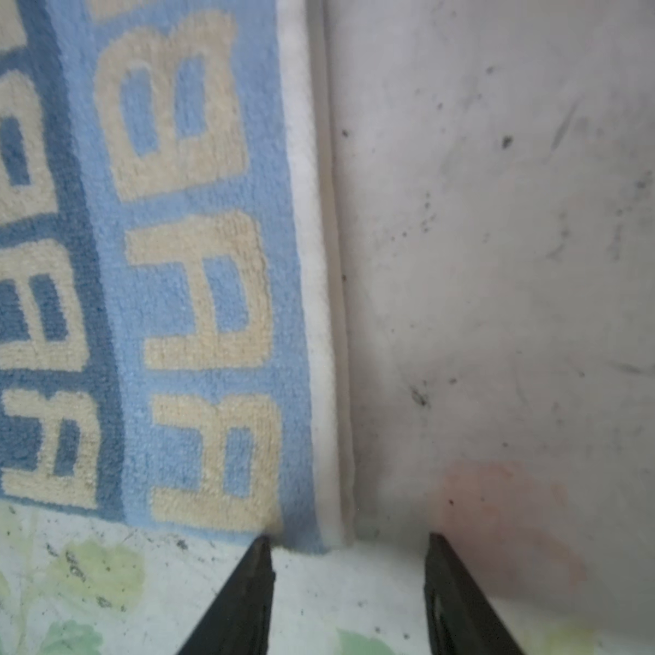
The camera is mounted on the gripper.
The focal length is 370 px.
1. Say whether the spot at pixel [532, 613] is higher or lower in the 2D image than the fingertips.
lower
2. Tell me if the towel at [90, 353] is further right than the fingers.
no
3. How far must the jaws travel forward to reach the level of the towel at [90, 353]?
0.028 m
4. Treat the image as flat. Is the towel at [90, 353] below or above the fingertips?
above
